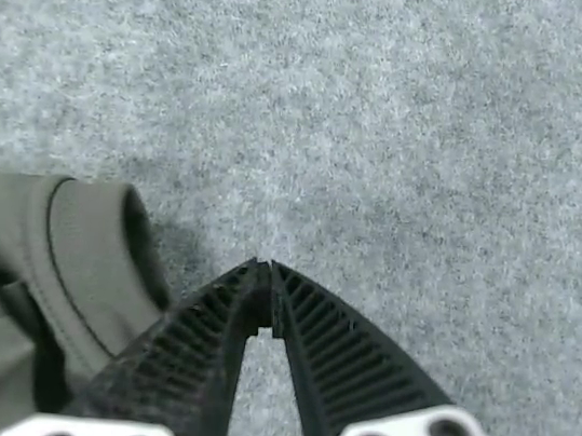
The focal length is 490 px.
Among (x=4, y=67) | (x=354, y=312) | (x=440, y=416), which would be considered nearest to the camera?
(x=440, y=416)

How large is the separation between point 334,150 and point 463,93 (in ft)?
0.184

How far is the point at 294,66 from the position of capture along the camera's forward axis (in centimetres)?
17.8

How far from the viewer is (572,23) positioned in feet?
0.639

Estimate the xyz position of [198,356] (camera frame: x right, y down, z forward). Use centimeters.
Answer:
(-1.8, 2.7, 9.6)

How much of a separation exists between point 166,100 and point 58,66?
1.48 inches

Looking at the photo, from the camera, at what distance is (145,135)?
16.8cm

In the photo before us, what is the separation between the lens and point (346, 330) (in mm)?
105

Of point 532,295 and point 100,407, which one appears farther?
point 532,295

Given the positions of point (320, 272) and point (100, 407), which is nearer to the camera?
point (100, 407)

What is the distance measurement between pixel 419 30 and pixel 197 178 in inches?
3.99

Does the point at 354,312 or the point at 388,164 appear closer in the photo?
the point at 354,312

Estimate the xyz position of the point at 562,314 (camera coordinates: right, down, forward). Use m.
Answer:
(0.097, 0.035, 0.175)

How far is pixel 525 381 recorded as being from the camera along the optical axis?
17.1 cm

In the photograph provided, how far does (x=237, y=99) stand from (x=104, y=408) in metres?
0.117

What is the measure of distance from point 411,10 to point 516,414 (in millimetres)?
152

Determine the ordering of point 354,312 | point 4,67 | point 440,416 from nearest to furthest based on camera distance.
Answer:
1. point 440,416
2. point 354,312
3. point 4,67

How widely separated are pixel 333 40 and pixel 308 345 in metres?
0.123

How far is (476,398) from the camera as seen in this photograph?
0.552ft

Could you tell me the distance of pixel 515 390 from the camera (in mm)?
170

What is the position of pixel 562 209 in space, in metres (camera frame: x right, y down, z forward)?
(0.102, -0.003, 0.183)

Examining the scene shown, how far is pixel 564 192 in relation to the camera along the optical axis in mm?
184

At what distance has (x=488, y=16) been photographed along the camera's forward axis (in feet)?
0.624
